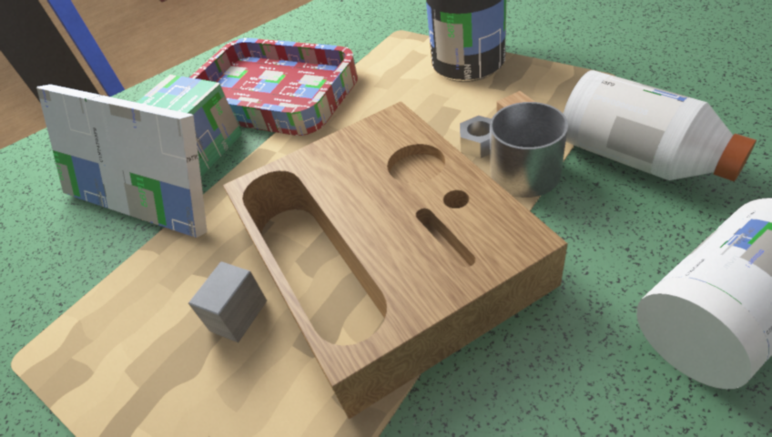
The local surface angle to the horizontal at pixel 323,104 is 90°.
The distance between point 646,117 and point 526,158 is 8.6 centimeters.
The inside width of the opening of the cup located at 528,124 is 5.2 centimeters.
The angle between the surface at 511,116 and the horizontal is 90°.
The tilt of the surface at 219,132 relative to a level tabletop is 90°.
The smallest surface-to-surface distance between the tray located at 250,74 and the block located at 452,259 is 6.9 centimeters.
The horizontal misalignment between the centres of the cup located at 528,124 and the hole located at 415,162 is 8.7 centimeters.
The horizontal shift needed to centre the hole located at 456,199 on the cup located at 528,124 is 8.6 centimeters.
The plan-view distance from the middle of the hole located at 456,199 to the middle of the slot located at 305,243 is 10.3 centimeters.
